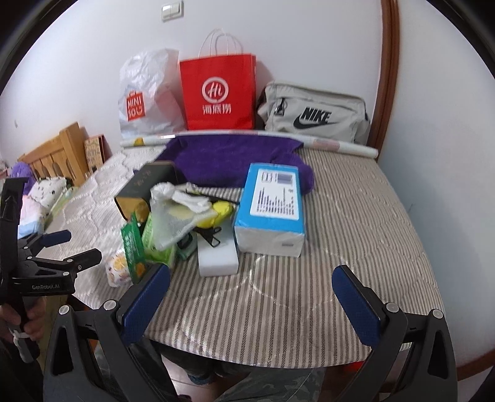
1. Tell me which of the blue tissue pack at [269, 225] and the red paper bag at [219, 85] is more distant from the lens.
The red paper bag
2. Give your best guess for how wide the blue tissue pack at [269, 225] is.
~8.5 cm
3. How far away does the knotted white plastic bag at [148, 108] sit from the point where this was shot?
~48.0 cm
